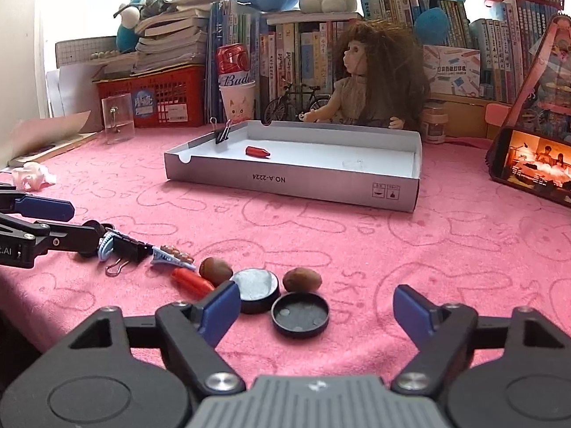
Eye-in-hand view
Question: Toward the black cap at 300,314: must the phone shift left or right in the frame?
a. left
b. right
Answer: a

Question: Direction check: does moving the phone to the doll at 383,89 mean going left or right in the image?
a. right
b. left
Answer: b

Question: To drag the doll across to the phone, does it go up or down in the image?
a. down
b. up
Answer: a

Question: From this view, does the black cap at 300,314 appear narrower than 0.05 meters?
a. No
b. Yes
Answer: b

